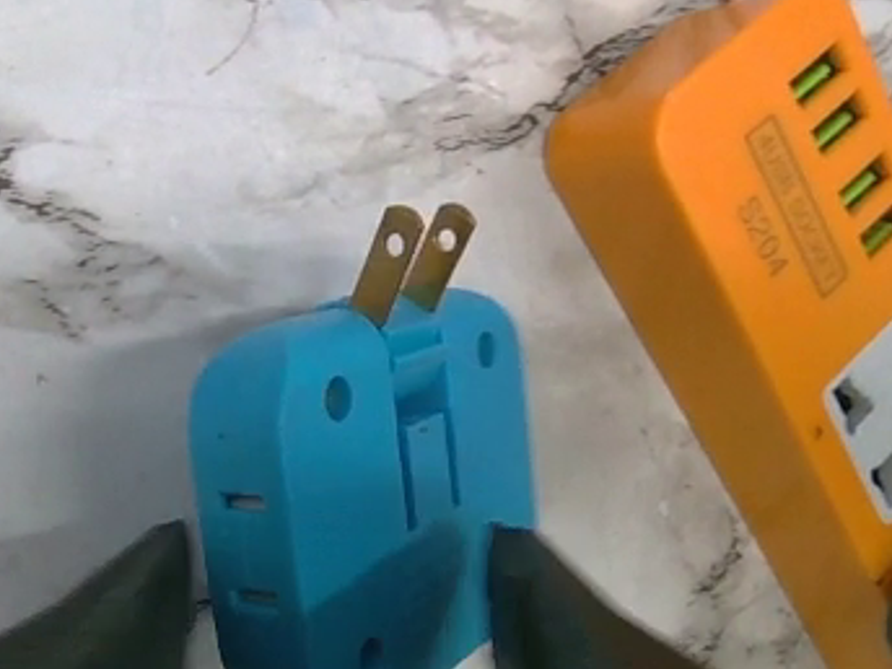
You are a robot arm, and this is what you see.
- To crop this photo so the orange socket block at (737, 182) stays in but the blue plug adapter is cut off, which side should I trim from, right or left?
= left
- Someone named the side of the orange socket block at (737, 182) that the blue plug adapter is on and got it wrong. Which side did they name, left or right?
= right
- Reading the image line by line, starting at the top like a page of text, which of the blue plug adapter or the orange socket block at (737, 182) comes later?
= the blue plug adapter
